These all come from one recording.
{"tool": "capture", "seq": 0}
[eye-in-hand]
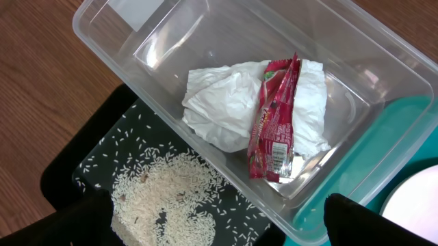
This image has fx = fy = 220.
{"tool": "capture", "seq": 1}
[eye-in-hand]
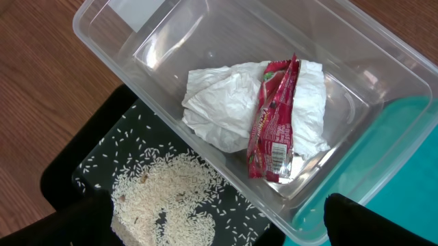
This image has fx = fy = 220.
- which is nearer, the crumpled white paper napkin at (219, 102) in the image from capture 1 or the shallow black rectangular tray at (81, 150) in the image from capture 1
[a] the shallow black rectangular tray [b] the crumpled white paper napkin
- b
